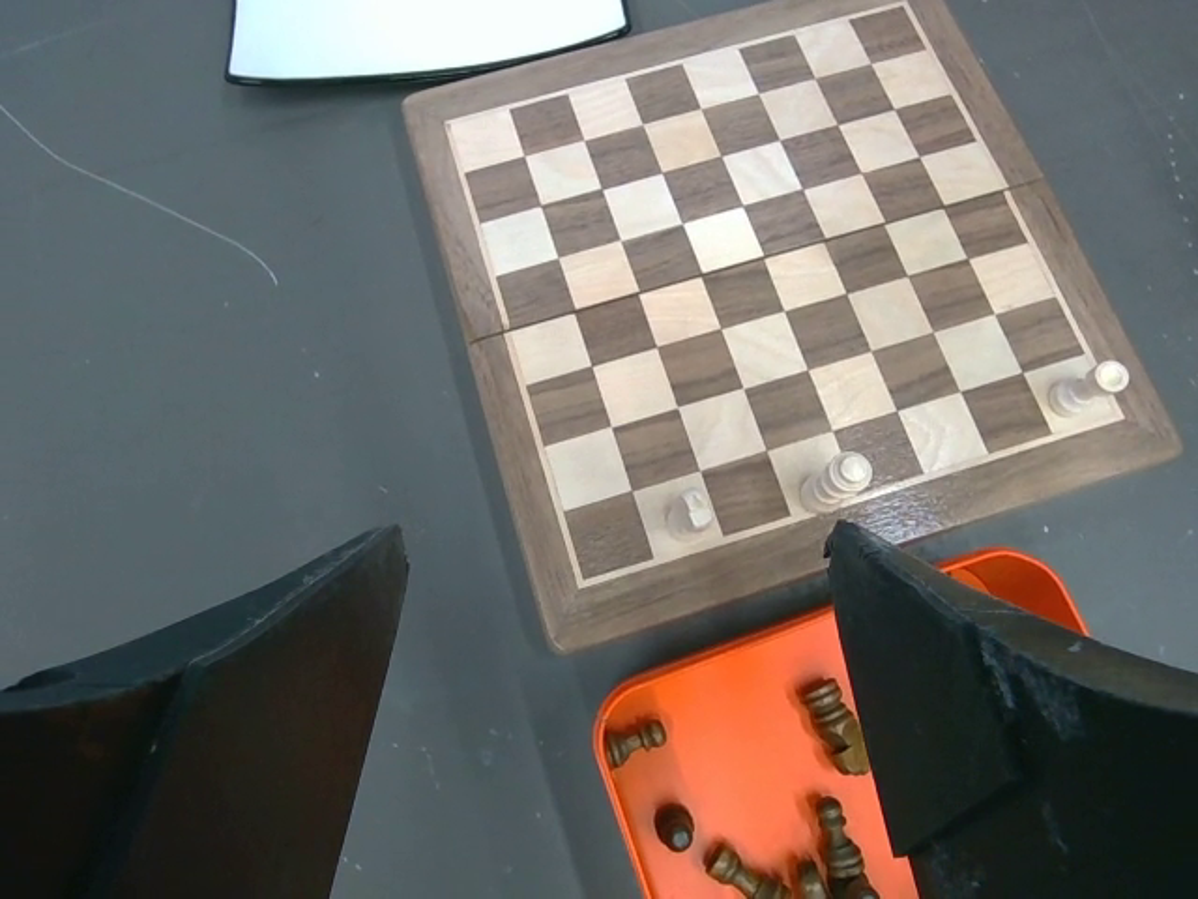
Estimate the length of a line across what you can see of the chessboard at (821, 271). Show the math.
Physical span ≈ 28.8 cm
Endpoints: (476, 377), (1054, 200)
Span in the image = √((1054 - 476)² + (377 - 200)²) = 604 px
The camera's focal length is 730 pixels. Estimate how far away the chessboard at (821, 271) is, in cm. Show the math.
Distance = focal length · physical span / span in the image = 730 · 28.8 / 604 = 34.8 cm
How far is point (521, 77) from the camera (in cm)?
37.4
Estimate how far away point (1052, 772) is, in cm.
7.2
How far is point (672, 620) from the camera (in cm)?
30.2
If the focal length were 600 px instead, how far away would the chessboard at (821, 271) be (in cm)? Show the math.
Distance = focal length · physical span / span in the image = 600 · 28.8 / 604 = 28.6 cm
